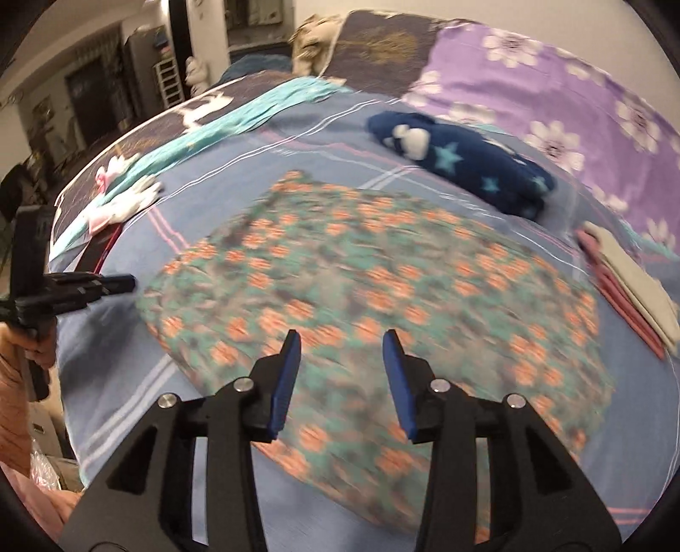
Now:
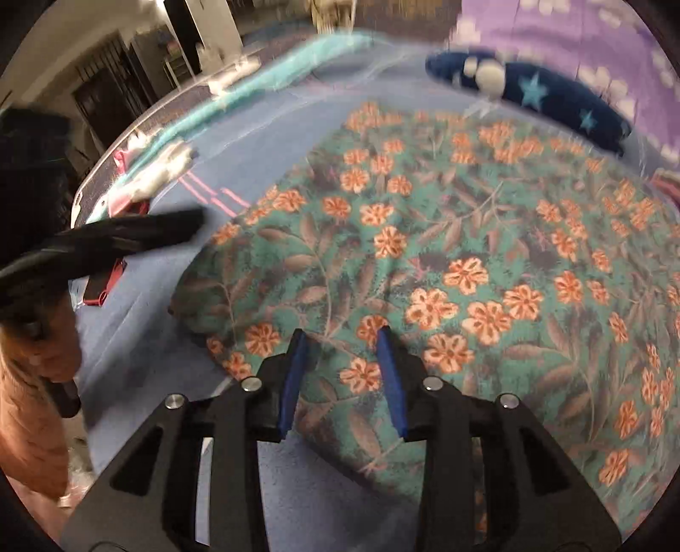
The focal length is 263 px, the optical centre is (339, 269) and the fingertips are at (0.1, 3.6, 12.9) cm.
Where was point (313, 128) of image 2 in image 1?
[254, 181]
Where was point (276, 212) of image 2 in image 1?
[202, 258]
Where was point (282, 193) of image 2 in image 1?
[205, 246]
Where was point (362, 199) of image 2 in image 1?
[252, 257]
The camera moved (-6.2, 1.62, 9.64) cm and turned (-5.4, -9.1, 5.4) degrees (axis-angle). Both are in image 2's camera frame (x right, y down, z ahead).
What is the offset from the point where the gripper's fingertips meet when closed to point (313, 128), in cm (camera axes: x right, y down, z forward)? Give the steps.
Same point in image 1: (254, 181)
Lens distortion: too large to triangulate
Depth by eye ≈ 28.8 cm
Right of the camera ≈ -3.3 cm
Down from the camera ≈ -17.4 cm
Offset = (right, down, depth) − fingertips = (-3.3, -17.4, 28.8) − (0.1, 3.6, 12.9) = (-3.4, -21.0, 15.9) cm
Between the fingers? no
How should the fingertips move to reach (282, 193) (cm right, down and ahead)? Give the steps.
Same point in image 1: (205, 246)
Lens distortion: small
With the camera's turn undone = (205, 246) rotated by (5.4, 9.1, -5.4) degrees = (250, 233)
Disparity in y = 233 − 193 = 40 px
Pixels from centre = 233 − 269 = -36 px
Depth = (focal length × move down − pixels from centre × move ahead) ÷ disparity = (263 × 1.62 − (-36) × 9.64) ÷ 40 = (426.06 − (-347.04)) ÷ 40 = 773.1 ÷ 40 = 19.3 cm
Right of the camera ≈ -4.4 cm
Down from the camera ≈ -5.9 cm
Offset = (right, down, depth) − fingertips = (-4.4, -5.9, 19.3) − (0.1, 3.6, 12.9) = (-4.5, -9.5, 6.4) cm
Between the fingers? no
